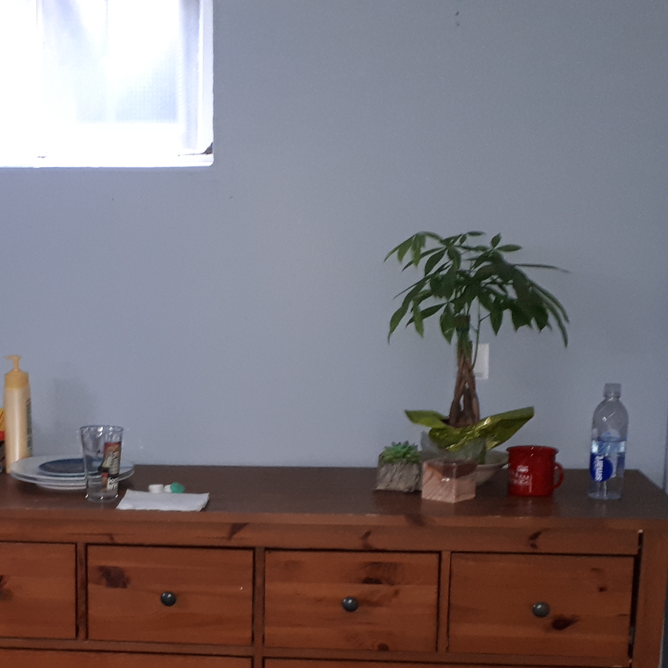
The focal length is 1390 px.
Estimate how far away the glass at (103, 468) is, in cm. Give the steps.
Endpoints: (101, 425), (99, 502)
Actual size ≈ 15.4 cm
Size in the image = sqrt((101 - 99)^2 + (502 - 425)^2) = 77 px
Distance = focal length * actual size / size in the image = 1390 * 15.4 / 77 = 278.0 cm
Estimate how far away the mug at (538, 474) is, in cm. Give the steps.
Endpoints: (508, 470), (563, 470)
Actual size ≈ 11.1 cm
Size in the image = 563 - 508 = 55 px
Distance = focal length * actual size / size in the image = 1390 * 11.1 / 55 = 280.5 cm
